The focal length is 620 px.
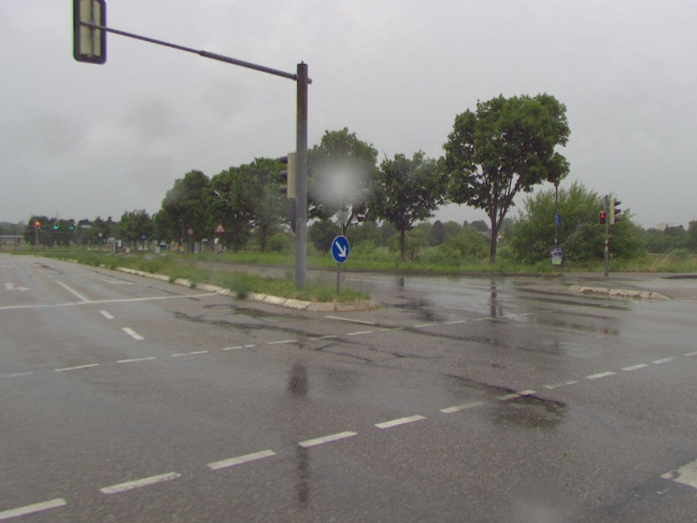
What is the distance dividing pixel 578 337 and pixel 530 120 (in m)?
24.5

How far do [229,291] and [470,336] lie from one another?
8.62 m

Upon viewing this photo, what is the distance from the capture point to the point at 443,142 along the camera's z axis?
35.0 meters

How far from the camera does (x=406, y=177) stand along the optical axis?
1648 inches

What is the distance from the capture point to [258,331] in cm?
1006

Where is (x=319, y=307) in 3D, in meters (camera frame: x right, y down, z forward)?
(-0.59, 0.93, 13.11)

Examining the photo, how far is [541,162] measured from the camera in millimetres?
31565

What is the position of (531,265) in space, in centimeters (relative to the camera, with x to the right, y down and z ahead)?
(1000, 17, 3364)

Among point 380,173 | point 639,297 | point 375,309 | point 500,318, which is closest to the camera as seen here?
point 500,318

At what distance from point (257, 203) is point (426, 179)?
86.0 feet

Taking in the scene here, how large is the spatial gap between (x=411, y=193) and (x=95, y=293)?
25523 millimetres

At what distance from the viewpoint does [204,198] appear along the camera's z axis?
6998cm

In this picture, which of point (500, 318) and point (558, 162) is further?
point (558, 162)

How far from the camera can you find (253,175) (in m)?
61.2

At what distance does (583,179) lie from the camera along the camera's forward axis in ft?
131

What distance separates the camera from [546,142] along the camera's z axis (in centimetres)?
3164

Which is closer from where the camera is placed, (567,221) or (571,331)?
(571,331)

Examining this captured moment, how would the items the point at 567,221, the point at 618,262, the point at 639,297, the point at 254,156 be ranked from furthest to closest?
the point at 254,156 → the point at 567,221 → the point at 618,262 → the point at 639,297

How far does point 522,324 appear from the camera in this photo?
10634 mm

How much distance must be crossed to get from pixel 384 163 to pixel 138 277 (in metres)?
20.7

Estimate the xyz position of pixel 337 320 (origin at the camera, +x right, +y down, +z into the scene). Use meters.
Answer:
(-0.18, 1.01, 11.26)

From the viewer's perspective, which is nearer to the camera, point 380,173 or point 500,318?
point 500,318

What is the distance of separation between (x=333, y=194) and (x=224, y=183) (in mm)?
25373
